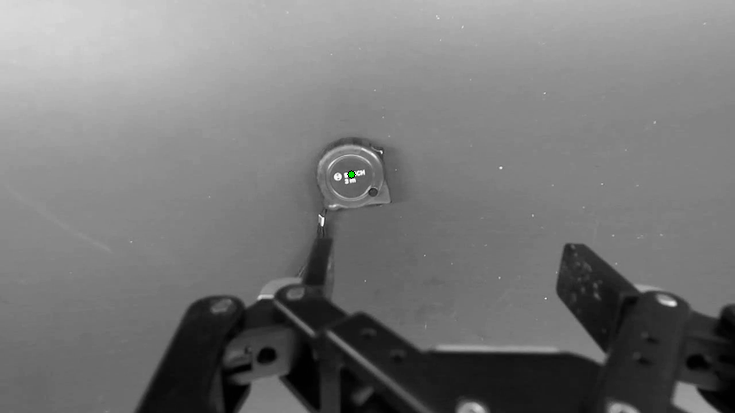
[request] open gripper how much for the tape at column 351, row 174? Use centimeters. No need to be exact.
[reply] about 6 centimeters
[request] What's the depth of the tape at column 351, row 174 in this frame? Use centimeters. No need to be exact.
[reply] about 36 centimeters
